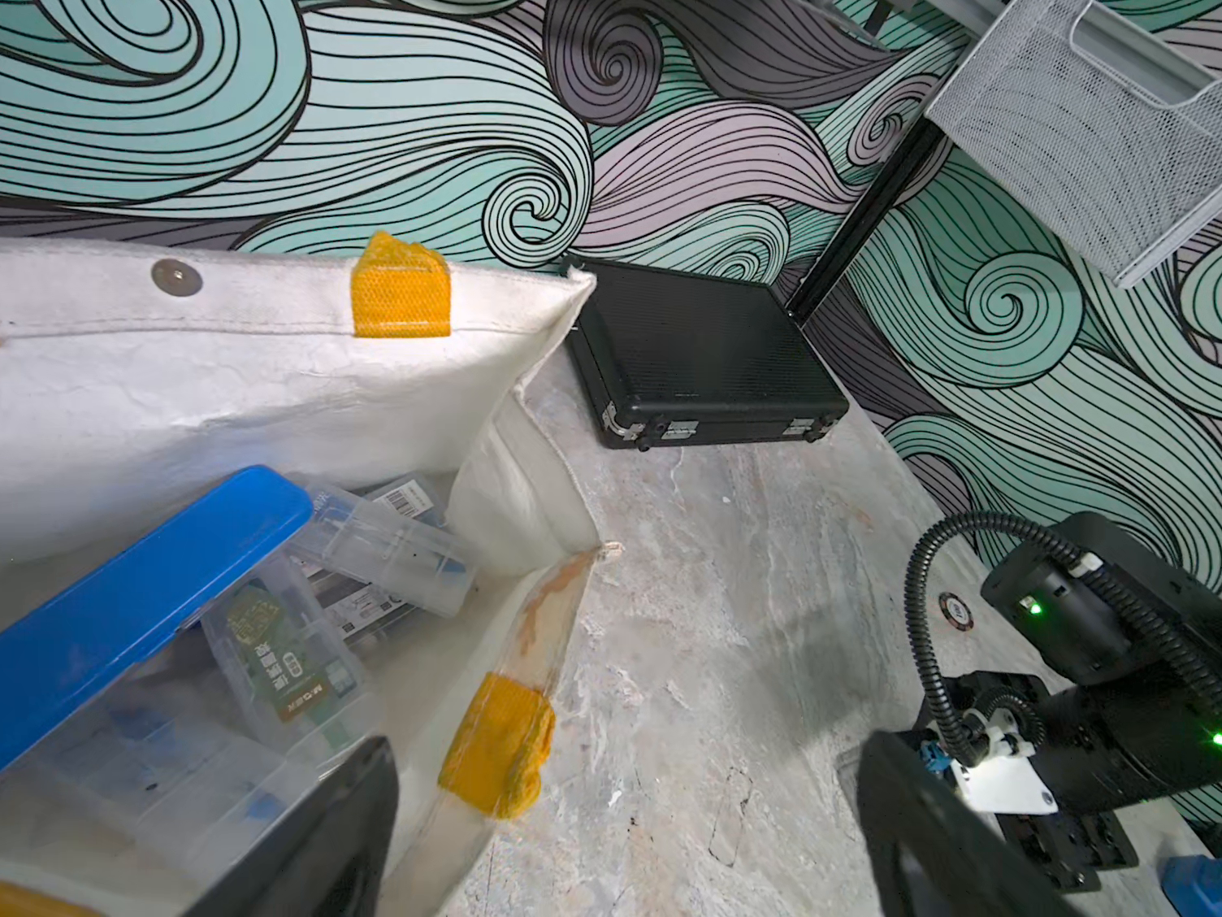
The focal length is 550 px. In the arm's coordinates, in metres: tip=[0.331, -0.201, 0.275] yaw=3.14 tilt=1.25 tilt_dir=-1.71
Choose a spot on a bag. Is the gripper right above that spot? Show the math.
Bag: at (78, 380)
Where the gripper would land: (434, 911)
Gap right in the picture ≈ -0.169 m
Gap up in the picture ≈ 0.115 m
Picture right, in the arm's axes = (cos(yaw), sin(yaw)) = (cos(3.14), sin(3.14)) = (-1.000, 0.002)
Picture up, in the arm's axes = (-sin(yaw), cos(yaw)) = (-0.002, -1.000)
Move = gap right · picture right + gap up · picture up = -0.169 · (-1.000, 0.002) + 0.115 · (-0.002, -1.000) = (0.169, -0.115) m
New position = tip + move = (0.331, -0.201) + (0.169, -0.115) = (0.500, -0.316) m
Distance to move = √(0.169² + (-0.115)²) = 0.204 m
Lined up (within 0.02 m)? 0.204 ≥ 0.02, so no
